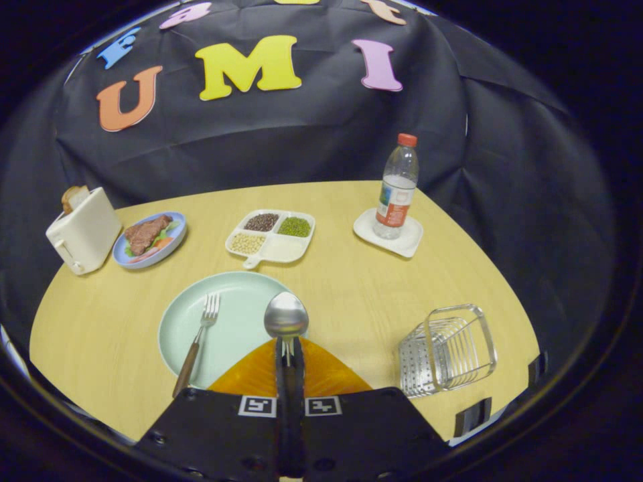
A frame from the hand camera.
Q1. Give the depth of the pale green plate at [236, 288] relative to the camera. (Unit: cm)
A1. 30cm

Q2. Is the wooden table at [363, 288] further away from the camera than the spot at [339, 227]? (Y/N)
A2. N

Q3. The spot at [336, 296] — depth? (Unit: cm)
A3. 32cm

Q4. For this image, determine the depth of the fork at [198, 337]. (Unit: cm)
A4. 22cm

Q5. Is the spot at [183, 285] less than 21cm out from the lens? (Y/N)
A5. N

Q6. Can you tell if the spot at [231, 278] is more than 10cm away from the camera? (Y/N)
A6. Y

